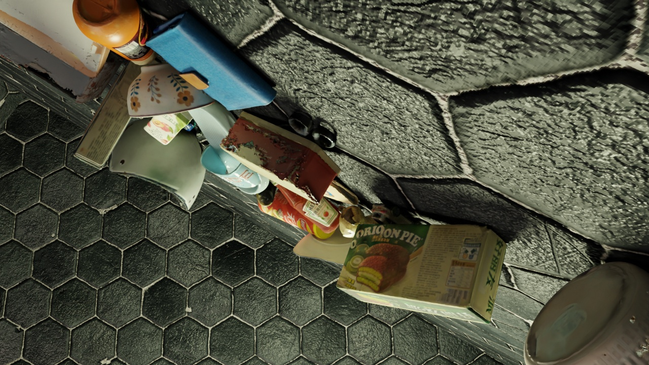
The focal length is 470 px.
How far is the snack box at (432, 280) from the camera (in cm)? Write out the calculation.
Edge pixels: (348, 250), (499, 278)
Physical span across the view ~ 22.4 cm
Apparent span = sqrt((499 - 348)**2 + (278 - 250)**2) = 154 px
Depth = focal length * physical span / apparent span = 470 * 22.4 / 154 = 68.4 cm
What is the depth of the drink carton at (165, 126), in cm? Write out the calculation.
Edge pixels: (157, 140), (186, 111)
Physical span across the view ~ 7.6 cm
Apparent span = sqrt((186 - 157)**2 + (140 - 111)**2) = 41 px
Depth = focal length * physical span / apparent span = 470 * 7.6 / 41 = 87.1 cm
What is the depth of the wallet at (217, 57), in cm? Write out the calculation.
Edge pixels: (164, 23), (264, 105)
Physical span across the view ~ 15.0 cm
Apparent span = sqrt((264 - 164)**2 + (105 - 23)**2) = 129 px
Depth = focal length * physical span / apparent span = 470 * 15.0 / 129 = 54.7 cm
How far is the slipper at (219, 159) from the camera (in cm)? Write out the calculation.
Edge pixels: (204, 106), (252, 194)
Physical span across the view ~ 17.3 cm
Apparent span = sqrt((252 - 204)**2 + (194 - 106)**2) = 100 px
Depth = focal length * physical span / apparent span = 470 * 17.3 / 100 = 81.3 cm
